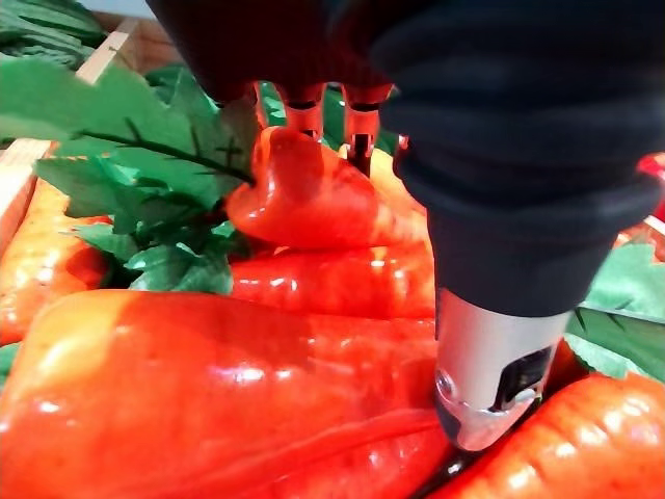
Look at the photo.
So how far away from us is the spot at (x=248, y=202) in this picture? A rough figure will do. 11 centimetres
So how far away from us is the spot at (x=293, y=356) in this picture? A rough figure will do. 10 centimetres
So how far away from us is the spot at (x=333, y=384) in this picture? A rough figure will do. 10 centimetres
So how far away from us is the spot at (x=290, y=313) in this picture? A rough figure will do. 11 centimetres
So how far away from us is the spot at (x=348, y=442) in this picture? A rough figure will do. 10 centimetres
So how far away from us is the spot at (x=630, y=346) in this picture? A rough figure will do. 12 centimetres
